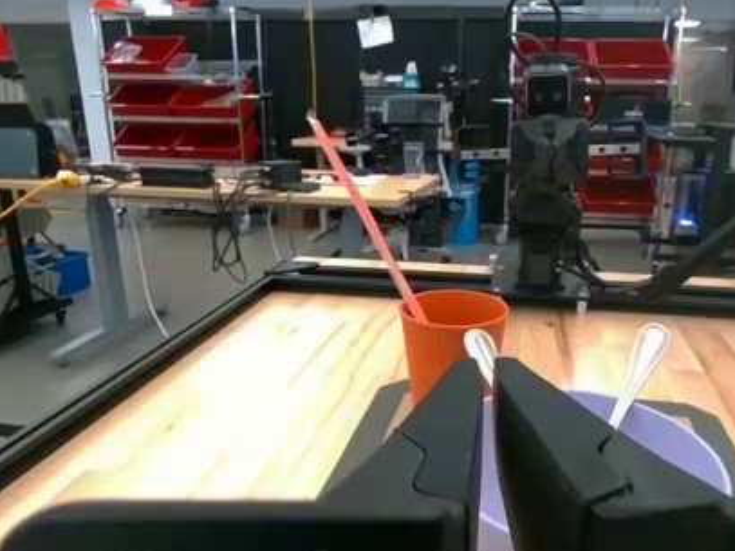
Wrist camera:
**Which one is deeper in the image, the point at (20,335) or the point at (208,194)?**
The point at (20,335)

**What's the range from the camera to the point at (103,383)?**
1.7 feet

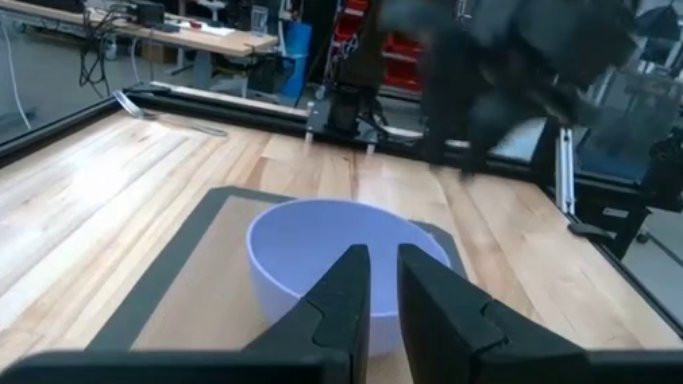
**Which one is deeper in the image, the point at (27,94) or the point at (35,47)?**
The point at (35,47)

**What's the range from the camera to the point at (49,344)?**
0.9 feet

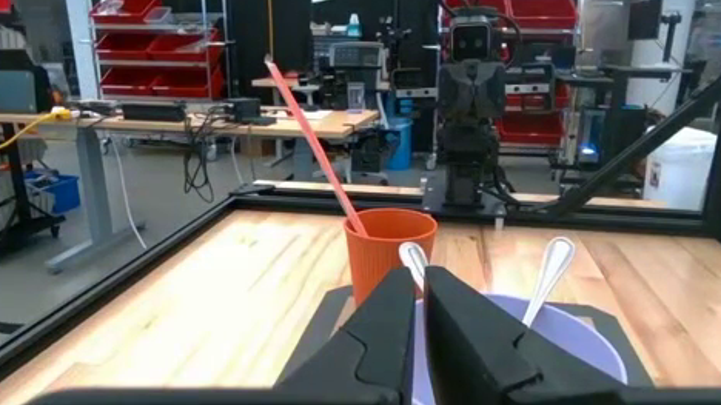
**Which one is deeper in the image, the point at (157,22) or the point at (5,225)?**
The point at (157,22)

**What's the range from the camera to the point at (11,5)?**
8.5 feet

